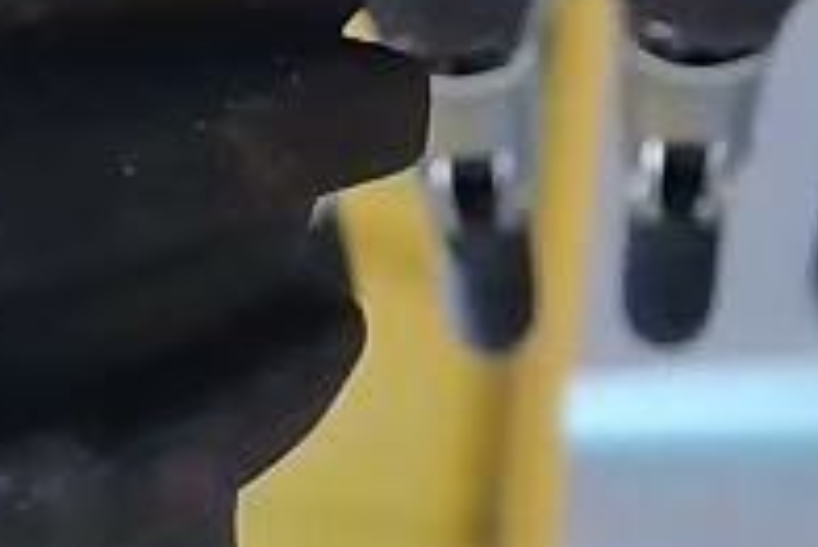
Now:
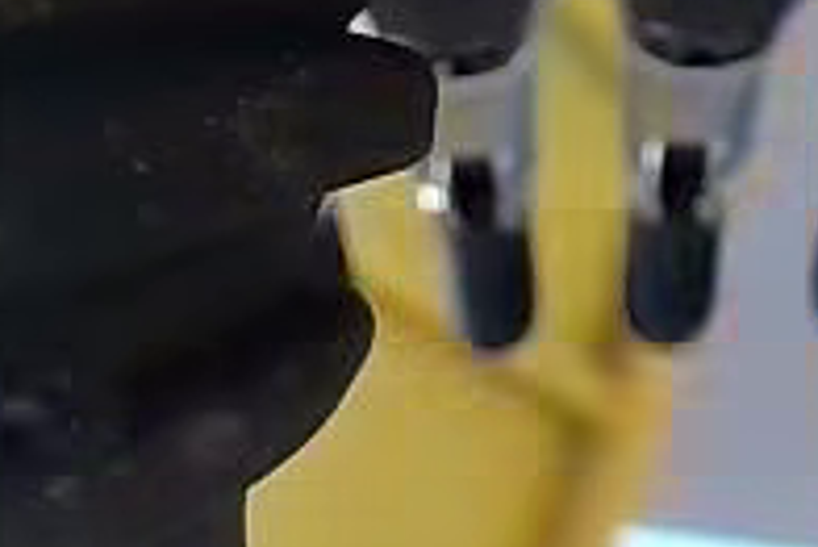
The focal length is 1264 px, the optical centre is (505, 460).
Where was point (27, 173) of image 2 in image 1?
on the gripper
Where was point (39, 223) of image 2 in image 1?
on the gripper
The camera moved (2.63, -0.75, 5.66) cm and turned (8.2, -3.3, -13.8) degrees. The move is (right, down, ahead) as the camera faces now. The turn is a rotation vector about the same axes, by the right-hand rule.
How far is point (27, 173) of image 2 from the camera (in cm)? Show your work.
Match in image 1: it moves with the camera, so can't triangulate
Depth: about 5.5 cm
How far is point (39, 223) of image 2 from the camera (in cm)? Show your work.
Match in image 1: it moves with the camera, so can't triangulate
Depth: about 5.5 cm
